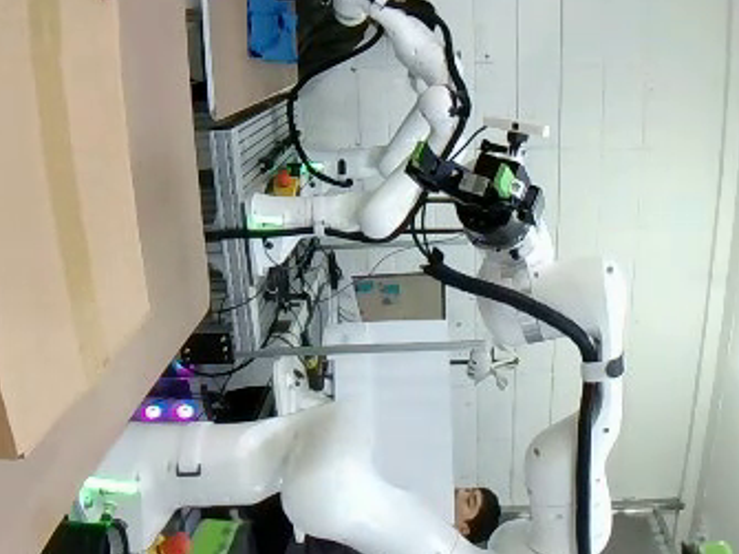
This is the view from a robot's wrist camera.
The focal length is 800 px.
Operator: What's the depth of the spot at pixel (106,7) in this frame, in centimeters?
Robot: The depth is 57.5cm.
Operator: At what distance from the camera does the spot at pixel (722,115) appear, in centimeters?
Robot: Its depth is about 335.0cm.
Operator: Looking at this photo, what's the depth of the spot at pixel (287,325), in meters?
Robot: Roughly 2.334m from the viewpoint.
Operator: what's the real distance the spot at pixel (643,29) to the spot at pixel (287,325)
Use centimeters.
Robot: approx 211.1cm
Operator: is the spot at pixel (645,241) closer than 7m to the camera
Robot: yes
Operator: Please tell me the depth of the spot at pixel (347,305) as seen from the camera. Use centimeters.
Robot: It's roughly 295.1cm from the lens.
